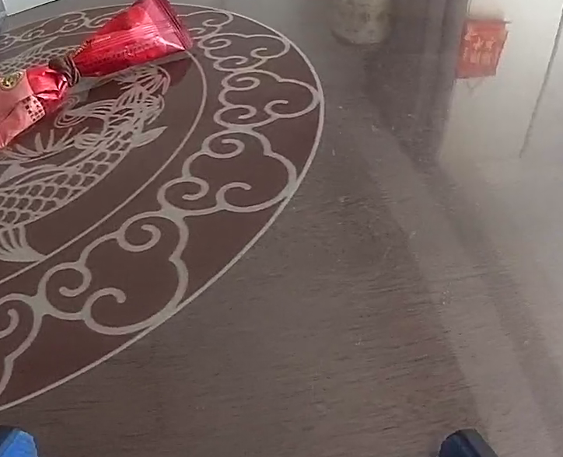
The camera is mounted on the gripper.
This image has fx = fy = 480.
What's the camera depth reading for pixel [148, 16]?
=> around 24.4 centimetres
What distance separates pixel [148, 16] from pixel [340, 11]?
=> around 13.3 centimetres
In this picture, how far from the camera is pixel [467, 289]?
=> around 15.0 centimetres
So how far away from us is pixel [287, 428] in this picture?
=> around 11.9 centimetres
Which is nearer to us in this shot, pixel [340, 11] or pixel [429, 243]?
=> pixel [429, 243]
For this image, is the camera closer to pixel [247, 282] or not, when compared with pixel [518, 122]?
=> yep
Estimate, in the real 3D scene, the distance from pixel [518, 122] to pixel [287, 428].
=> around 18.9 centimetres
